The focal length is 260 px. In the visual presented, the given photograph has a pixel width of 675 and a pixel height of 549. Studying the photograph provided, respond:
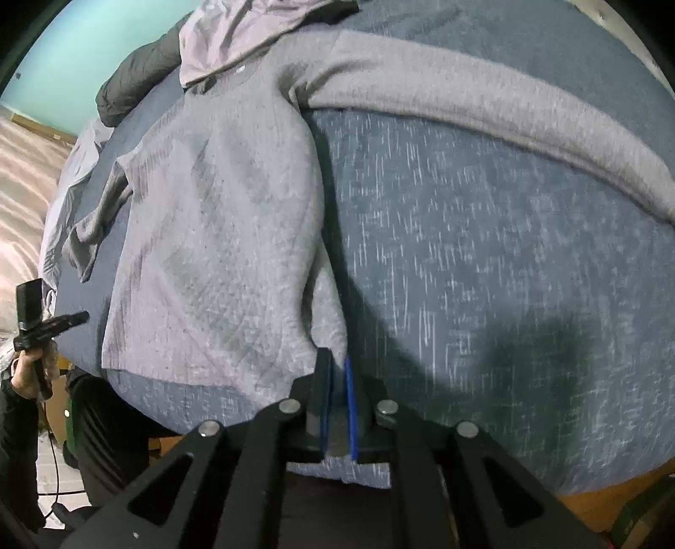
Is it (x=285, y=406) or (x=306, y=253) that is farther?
(x=306, y=253)

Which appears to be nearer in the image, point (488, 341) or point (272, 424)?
point (272, 424)

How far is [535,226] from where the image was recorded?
138 millimetres

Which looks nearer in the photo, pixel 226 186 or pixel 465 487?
pixel 465 487

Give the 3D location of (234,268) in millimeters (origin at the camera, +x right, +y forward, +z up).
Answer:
(-90, 220, 19)

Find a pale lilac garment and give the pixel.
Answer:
(236, 33)

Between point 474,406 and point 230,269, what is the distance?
0.22 m

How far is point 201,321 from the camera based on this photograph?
205 millimetres

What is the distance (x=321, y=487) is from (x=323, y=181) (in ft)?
0.86

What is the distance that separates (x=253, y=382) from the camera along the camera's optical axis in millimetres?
165

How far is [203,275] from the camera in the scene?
9.13 inches

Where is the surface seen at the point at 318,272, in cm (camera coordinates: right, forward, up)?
(-1.1, 17.4, 1.2)

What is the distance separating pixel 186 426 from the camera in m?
0.23

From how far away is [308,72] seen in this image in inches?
9.84

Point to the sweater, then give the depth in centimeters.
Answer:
[220, 236], 23.9 centimeters

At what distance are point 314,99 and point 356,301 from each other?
0.24m

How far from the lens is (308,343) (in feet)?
0.51

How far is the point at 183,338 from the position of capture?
23.7cm

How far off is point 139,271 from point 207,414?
0.24 metres
